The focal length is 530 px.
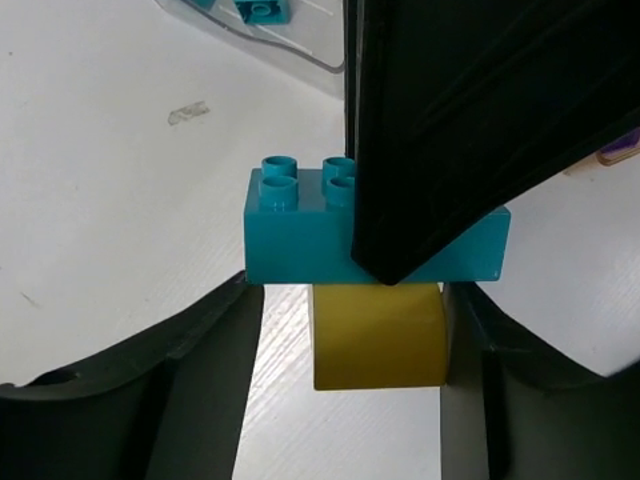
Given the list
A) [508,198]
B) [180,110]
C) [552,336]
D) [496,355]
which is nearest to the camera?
[496,355]

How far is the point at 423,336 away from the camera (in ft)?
0.401

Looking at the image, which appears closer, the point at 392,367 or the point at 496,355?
the point at 496,355

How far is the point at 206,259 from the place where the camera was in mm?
374

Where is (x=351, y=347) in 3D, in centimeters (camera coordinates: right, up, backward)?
(0.7, -2.5, -12.2)

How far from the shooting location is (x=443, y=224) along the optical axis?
0.114m

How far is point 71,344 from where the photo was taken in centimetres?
38.1

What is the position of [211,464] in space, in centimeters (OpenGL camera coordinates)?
(-2.2, -4.7, -11.1)

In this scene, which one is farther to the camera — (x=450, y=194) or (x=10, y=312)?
(x=10, y=312)

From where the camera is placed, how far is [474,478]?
9.0 centimetres

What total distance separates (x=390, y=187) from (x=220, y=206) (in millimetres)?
278

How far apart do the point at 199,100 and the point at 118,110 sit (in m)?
0.060

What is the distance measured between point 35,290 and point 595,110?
391 mm

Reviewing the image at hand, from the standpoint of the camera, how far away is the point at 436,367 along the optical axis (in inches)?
4.83

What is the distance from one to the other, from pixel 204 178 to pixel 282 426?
0.181m

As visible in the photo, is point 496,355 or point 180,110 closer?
point 496,355

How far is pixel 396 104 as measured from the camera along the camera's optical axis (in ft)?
0.328

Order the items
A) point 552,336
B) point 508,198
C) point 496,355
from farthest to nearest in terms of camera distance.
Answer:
point 552,336 > point 508,198 > point 496,355

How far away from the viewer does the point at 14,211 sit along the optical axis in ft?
1.279

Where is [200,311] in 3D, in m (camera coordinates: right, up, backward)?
(-0.025, -0.015, -0.114)

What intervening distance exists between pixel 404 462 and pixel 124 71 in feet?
1.115

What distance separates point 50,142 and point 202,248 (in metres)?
0.138

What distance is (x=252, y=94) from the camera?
0.376m
